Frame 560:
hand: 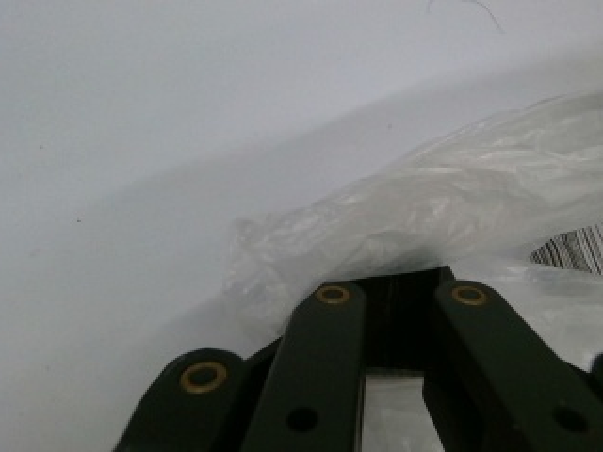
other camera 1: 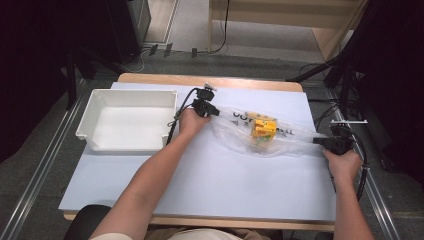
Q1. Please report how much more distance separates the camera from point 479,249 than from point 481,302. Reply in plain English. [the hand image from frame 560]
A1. Around 2.7 cm deeper.

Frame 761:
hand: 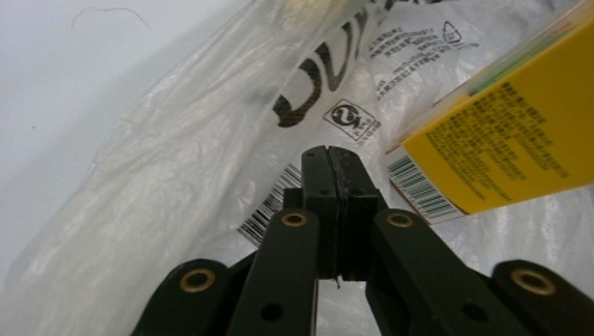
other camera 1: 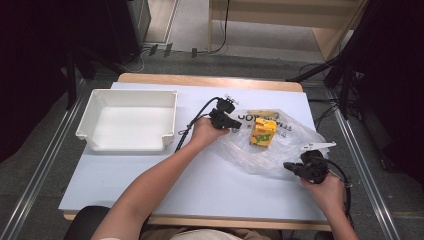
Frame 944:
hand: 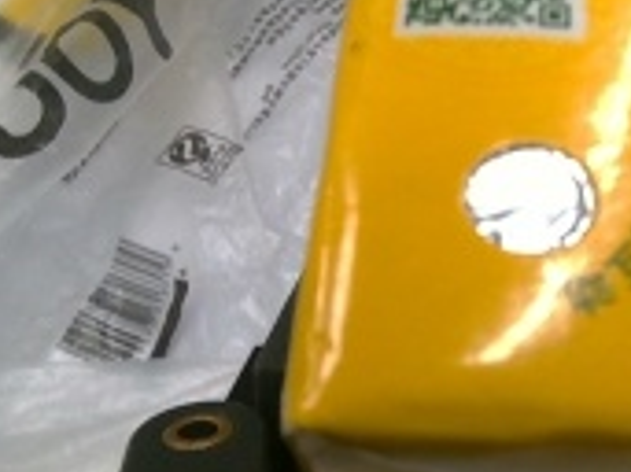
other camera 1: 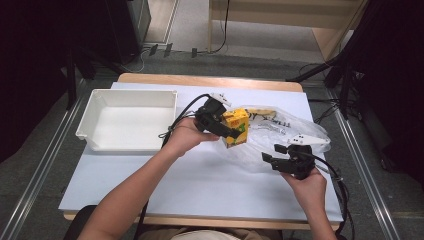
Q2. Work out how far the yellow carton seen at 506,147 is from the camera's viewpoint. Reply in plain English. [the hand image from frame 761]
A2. Depth: 9.6 cm.

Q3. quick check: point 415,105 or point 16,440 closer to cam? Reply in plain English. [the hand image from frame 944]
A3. The nearer one is point 415,105.

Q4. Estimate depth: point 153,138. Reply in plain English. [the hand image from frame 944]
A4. Its depth is about 25.4 cm.

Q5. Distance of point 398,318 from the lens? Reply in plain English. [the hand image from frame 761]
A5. 6.5 cm or so.

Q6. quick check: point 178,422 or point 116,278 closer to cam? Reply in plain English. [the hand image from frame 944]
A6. Closer: point 178,422

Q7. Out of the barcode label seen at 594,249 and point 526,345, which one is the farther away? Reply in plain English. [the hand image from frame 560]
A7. It would be the barcode label seen at 594,249.

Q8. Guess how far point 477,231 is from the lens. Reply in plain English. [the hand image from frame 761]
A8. 15.2 cm, roughly.

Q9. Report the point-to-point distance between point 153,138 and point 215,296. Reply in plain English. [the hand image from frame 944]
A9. Roughly 5.4 cm in a straight line.

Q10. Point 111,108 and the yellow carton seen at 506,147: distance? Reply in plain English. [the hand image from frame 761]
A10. That's roughly 14.3 cm.

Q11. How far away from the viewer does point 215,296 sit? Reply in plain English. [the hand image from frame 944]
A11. Maybe 23.3 cm.

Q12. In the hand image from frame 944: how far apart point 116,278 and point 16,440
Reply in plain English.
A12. Best guess: 4.9 cm.

